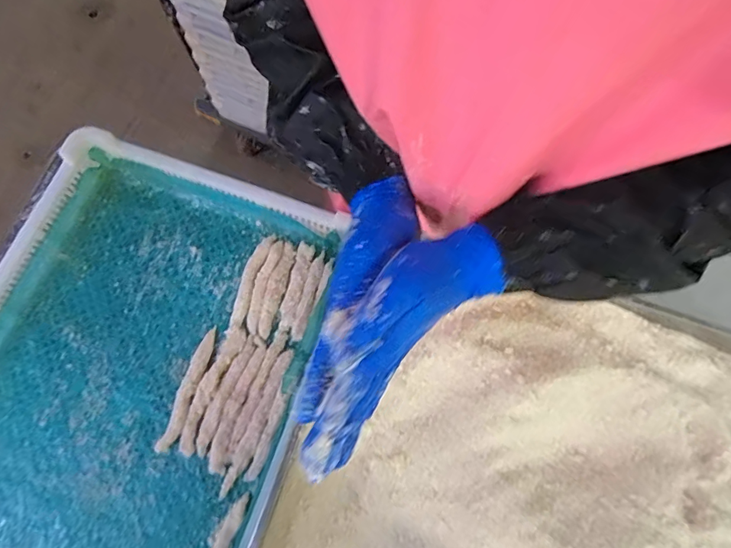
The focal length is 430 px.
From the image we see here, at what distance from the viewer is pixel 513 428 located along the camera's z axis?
49.1 cm

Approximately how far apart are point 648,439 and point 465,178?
0.414m

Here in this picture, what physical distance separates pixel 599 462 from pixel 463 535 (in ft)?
0.591

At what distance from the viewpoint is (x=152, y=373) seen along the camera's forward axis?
0.502 metres

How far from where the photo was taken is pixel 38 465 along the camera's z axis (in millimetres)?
466

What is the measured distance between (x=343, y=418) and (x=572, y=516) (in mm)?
359

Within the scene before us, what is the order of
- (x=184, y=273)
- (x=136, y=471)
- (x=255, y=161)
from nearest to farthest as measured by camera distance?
1. (x=136, y=471)
2. (x=184, y=273)
3. (x=255, y=161)

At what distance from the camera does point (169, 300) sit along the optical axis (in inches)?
20.83

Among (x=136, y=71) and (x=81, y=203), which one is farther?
(x=136, y=71)

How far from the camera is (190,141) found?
1674 millimetres

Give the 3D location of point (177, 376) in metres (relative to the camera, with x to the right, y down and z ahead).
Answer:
(-0.225, 0.122, 0.504)

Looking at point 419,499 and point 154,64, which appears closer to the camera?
point 419,499

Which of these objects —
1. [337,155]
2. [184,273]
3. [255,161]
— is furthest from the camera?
[255,161]

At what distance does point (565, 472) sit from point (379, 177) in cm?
41.3

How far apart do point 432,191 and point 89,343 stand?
0.449 meters

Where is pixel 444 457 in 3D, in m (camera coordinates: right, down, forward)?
(0.090, 0.211, 0.490)

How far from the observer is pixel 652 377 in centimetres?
49.6

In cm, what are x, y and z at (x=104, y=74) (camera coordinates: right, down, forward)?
(-104.3, -79.6, 172.2)

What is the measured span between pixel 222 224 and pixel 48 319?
0.772 feet

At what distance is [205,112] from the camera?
1459 millimetres

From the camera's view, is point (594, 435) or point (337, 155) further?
point (594, 435)

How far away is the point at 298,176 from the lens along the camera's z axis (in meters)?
1.647

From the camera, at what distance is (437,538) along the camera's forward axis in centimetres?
47.9
